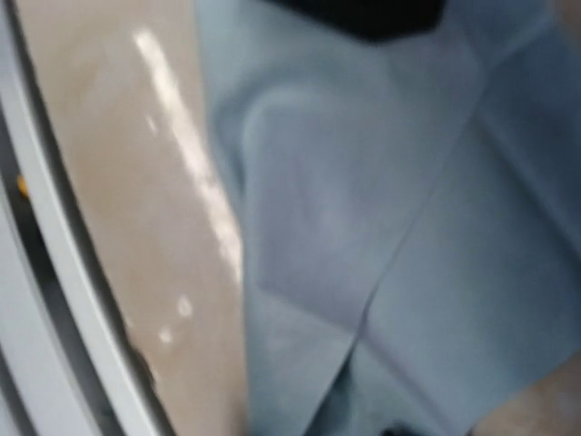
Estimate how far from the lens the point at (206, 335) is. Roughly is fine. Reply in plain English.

Estimated at 4 in.

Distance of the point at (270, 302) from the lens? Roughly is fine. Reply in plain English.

Estimated at 4 in.

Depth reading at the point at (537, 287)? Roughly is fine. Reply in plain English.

Somewhere near 4 in.

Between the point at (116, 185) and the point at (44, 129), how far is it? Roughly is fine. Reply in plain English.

It's about 1 in.

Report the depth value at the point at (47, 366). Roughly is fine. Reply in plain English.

The point at (47, 366) sits about 5 in away.

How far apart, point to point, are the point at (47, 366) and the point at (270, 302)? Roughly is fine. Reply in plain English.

Just about 3 in.

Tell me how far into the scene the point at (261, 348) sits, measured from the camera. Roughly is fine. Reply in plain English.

Maybe 4 in.

